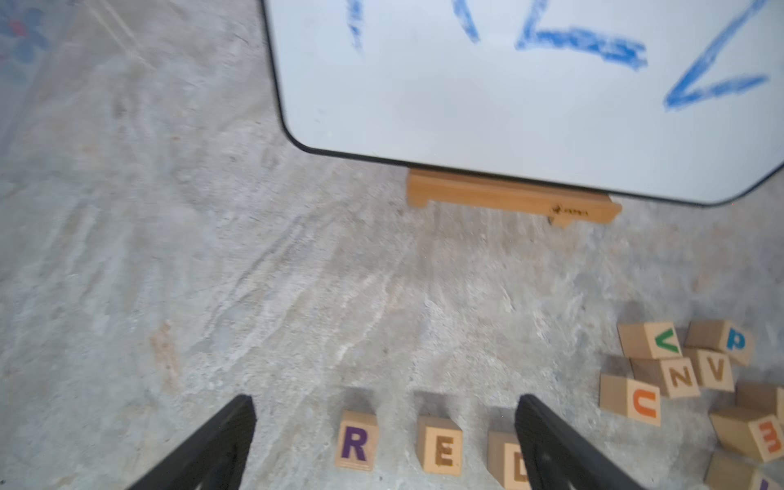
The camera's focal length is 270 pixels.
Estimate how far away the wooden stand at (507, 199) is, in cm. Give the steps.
Real size: about 19.3 cm
Edge pixels: (407, 186), (617, 215)
Apparent size = sqrt((617 - 407)^2 + (215 - 186)^2) = 212 px
Depth = focal length * real size / apparent size = 270 * 19.3 / 212 = 24.6 cm
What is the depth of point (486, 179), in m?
0.25
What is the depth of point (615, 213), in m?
0.25
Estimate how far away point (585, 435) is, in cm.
25.0
